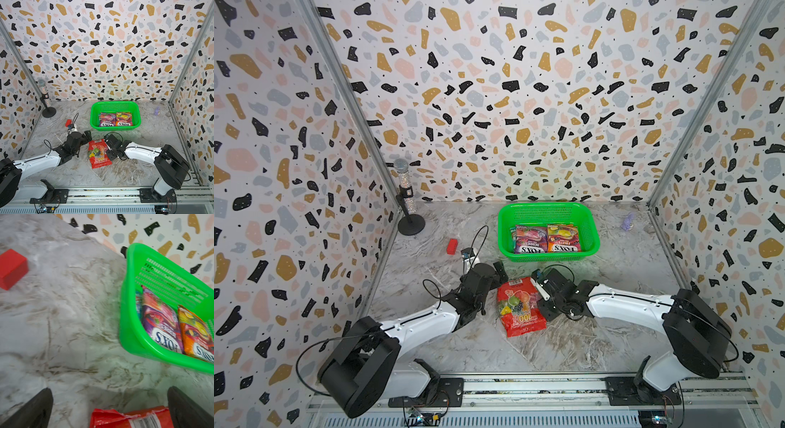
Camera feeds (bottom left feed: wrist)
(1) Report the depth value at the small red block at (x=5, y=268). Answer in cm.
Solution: That's 19 cm.
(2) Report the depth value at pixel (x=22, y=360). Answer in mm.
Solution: About 166 mm from the camera.
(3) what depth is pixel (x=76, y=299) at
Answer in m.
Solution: About 0.25 m from the camera.
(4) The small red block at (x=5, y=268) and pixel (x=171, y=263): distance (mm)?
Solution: 346 mm
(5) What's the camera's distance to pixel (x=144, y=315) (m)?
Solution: Approximately 0.23 m.
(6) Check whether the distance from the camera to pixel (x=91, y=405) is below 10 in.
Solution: yes
